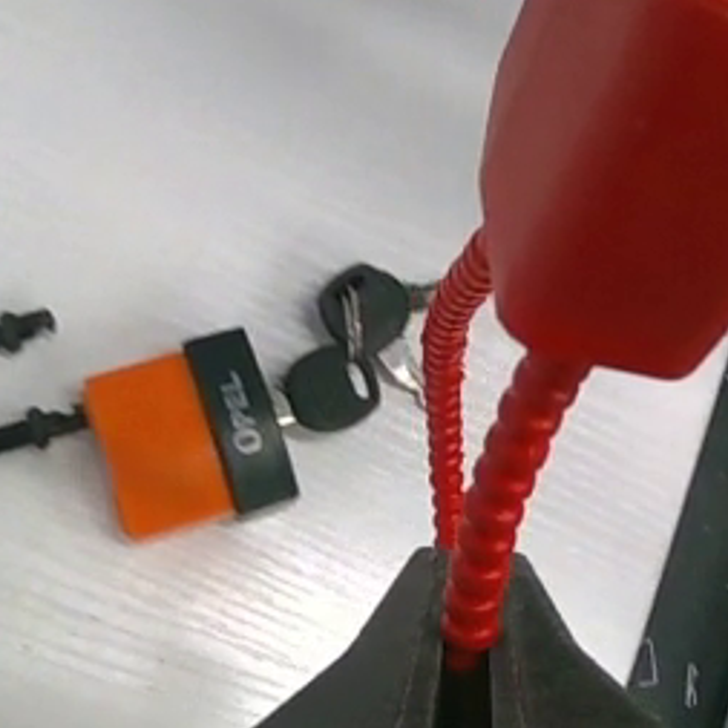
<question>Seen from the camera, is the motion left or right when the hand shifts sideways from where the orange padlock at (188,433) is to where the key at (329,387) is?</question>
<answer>right</answer>
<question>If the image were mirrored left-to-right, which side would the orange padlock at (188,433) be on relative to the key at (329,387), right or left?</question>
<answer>right</answer>
